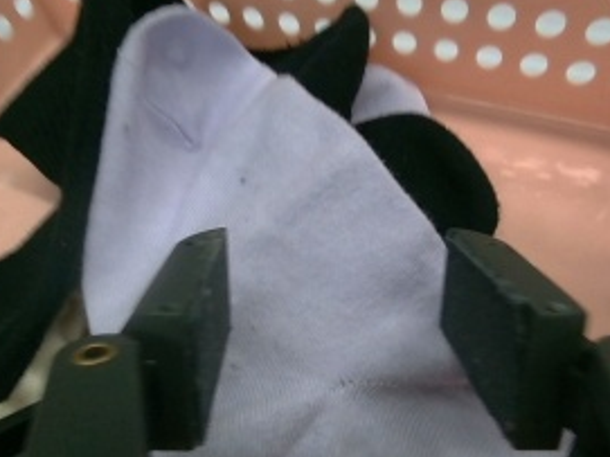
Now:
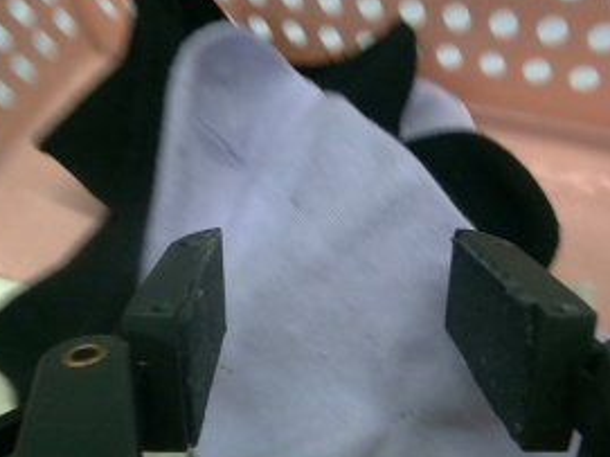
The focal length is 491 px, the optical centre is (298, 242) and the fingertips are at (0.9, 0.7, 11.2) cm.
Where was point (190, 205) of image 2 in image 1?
[139, 185]
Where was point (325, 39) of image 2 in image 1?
[282, 24]
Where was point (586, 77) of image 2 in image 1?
[536, 64]
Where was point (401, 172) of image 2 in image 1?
[347, 150]
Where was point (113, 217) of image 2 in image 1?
[66, 199]
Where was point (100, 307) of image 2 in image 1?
[49, 289]
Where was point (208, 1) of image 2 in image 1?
out of view
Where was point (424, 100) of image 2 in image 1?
[378, 85]
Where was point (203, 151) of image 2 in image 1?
[155, 134]
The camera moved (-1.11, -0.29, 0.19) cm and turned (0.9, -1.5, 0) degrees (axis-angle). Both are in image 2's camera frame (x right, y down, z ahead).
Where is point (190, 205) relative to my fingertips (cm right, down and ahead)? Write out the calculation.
Match in image 1: (139, 185)
Lens distortion: small
Corrected for the turn = (139, 185) rotated by (-0.9, 1.5, 0) degrees = (153, 193)
Parallax in x = 153 - 190 = -37 px
Pixels from centre = 153 - 298 = -145 px
Depth = (focal length · move right - pixels from centre · move ahead) / parallax = (491 · (-1.11) - (-145) · 0.19) / (-37) = (-545.01 - (-27.55)) / (-37) = -517.46 / (-37) = 14.0 cm
Right of the camera = (x - centre x) · depth / focal length = (190 - 298) · 14.0 / 491 = -3.1 cm
Down from the camera = (y - centre y) · depth / focal length = (205 - 242) · 14.0 / 491 = -1.1 cm
Offset = (right, down, depth) - fingertips = (-3.1, -1.1, 14.0) - (0.9, 0.7, 11.2) = (-4.0, -1.8, 2.8) cm
If I closed now, would that point be between the fingertips? no
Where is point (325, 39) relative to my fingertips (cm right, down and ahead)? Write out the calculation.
Match in image 1: (282, 24)
Lens distortion: small
Corrected for the turn = (282, 24) rotated by (-0.9, 1.5, 0) degrees = (295, 33)
Parallax in x = 295 - 325 = -30 px
Pixels from centre = 295 - 298 = -3 px
Depth = (focal length · move right - pixels from centre · move ahead) / parallax = (491 · (-1.11) - (-3) · 0.19) / (-30) = (-545.01 - (-0.57)) / (-30) = -544.44 / (-30) = 18.1 cm
Right of the camera = (x - centre x) · depth / focal length = (325 - 298) · 18.1 / 491 = 1.0 cm
Down from the camera = (y - centre y) · depth / focal length = (39 - 242) · 18.1 / 491 = -7.5 cm
Offset = (right, down, depth) - fingertips = (1.0, -7.5, 18.1) - (0.9, 0.7, 11.2) = (0.1, -8.2, 6.9) cm
If I closed now, would that point be between the fingertips? no
